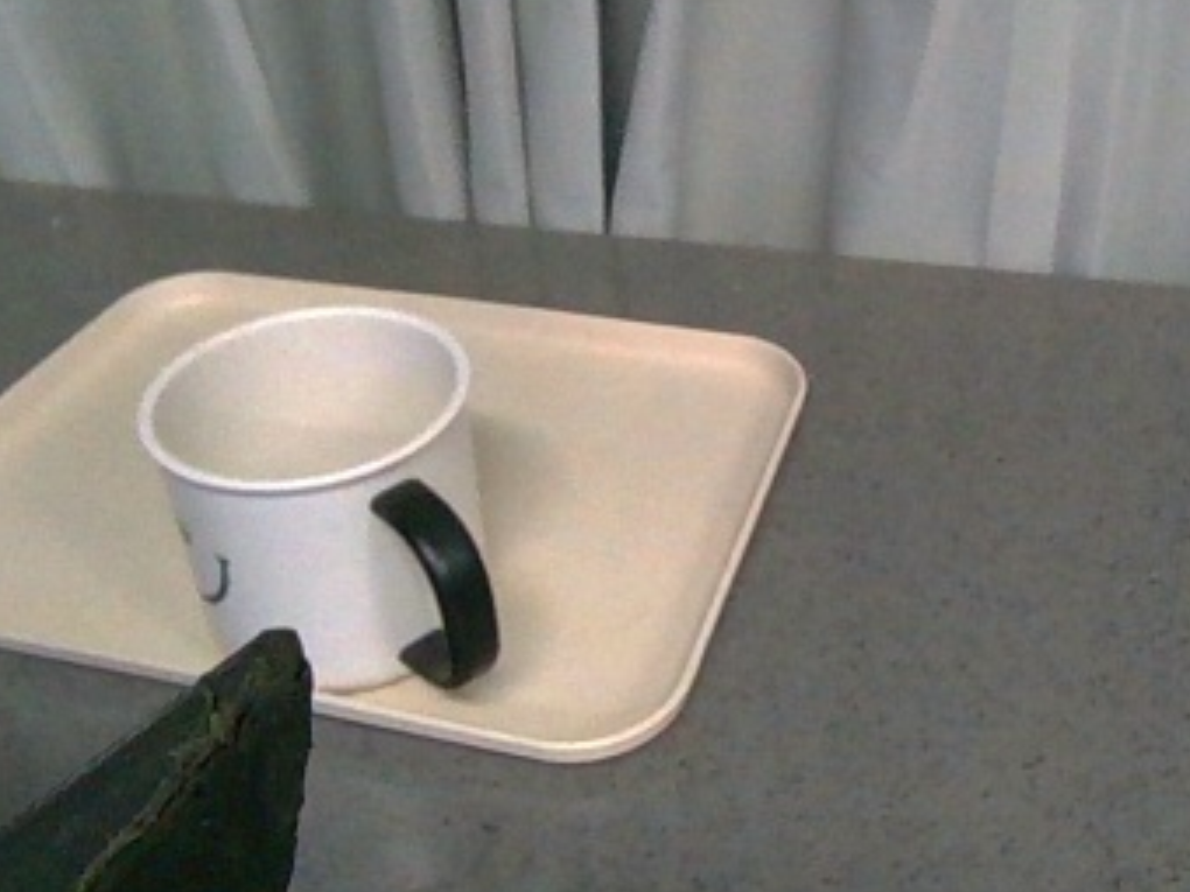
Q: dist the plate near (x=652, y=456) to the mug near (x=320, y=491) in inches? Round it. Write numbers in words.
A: Seven inches.
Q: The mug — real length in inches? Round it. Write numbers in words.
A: Five inches.
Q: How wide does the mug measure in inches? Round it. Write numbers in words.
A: Three inches.
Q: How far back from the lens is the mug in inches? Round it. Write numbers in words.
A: Fifteen inches.
